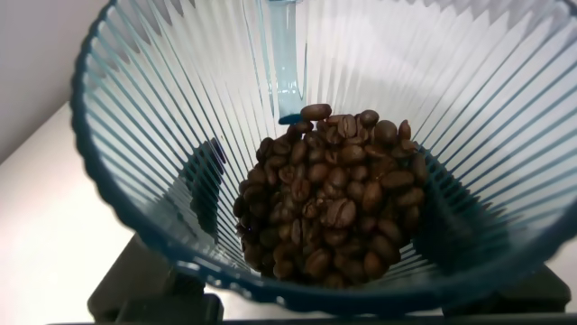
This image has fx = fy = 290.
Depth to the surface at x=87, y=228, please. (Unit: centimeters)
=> 17.6 centimeters from the camera.
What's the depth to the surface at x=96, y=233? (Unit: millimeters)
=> 174 millimeters.
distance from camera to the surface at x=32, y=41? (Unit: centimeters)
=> It's about 21.3 centimeters away.
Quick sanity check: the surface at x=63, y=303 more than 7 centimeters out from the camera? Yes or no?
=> yes
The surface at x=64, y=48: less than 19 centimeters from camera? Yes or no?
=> no
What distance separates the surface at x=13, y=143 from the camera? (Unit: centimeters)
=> I'd say 21.5 centimeters.
